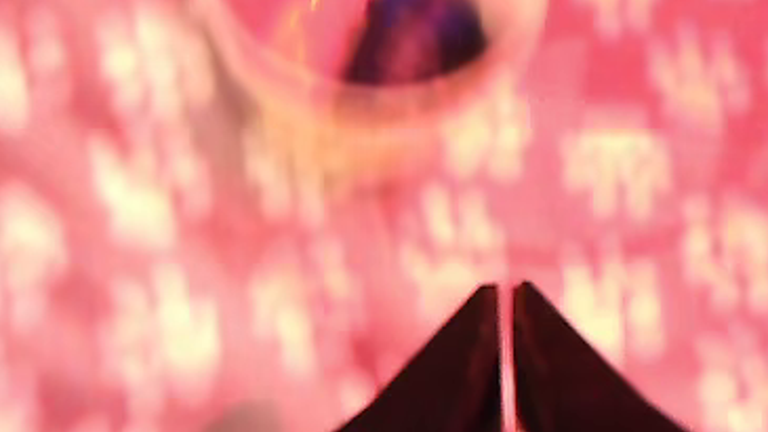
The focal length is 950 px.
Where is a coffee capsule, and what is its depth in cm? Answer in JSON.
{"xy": [411, 30], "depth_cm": 26.7}
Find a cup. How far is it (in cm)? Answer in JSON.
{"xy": [367, 3], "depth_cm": 28.4}
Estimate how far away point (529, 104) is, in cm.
30.1
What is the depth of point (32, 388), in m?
0.250
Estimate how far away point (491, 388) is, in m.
0.102
